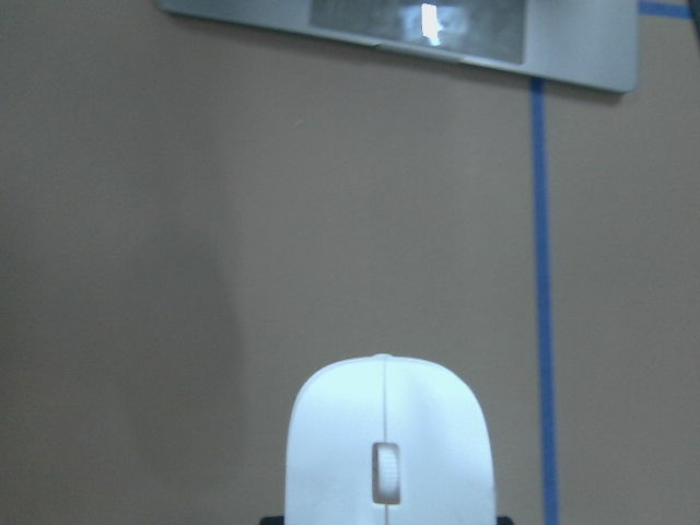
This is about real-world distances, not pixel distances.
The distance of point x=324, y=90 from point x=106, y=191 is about 13.4 centimetres.
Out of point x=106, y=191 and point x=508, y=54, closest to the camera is point x=106, y=191.
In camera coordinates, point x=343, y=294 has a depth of 29.1 centimetres.
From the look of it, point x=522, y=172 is 32.1 centimetres from the camera.
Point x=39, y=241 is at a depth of 26.0 centimetres.
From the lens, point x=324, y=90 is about 29.8 centimetres away.
